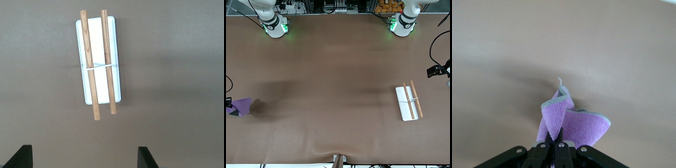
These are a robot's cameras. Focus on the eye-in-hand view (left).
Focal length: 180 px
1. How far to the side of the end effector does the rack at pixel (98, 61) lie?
From here, 0.7 inches to the right.
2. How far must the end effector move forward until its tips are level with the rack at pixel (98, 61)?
Close to 14.1 inches.
